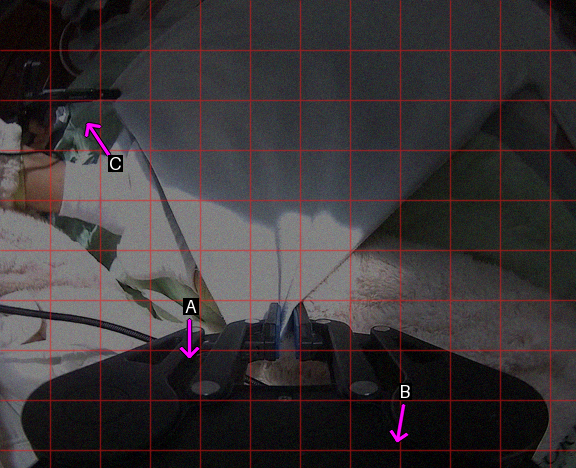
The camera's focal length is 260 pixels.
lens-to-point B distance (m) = 0.04
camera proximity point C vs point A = point A
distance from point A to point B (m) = 0.06
